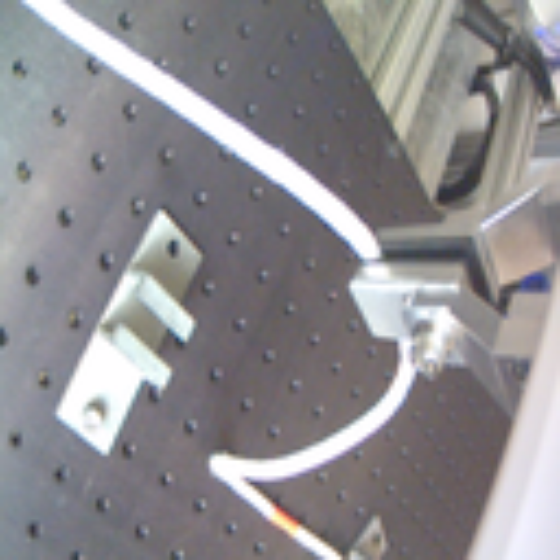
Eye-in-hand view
**How far does the camera sit from pixel column 439, row 28? Tell me briefly.**
Pixel column 439, row 28 sits about 39.3 cm away.

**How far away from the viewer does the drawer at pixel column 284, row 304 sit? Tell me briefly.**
No drawer in view, so I can't say.

**What's the depth of the clip at pixel column 137, row 321 in this frame? Tell me briefly.**
21.2 cm or so.

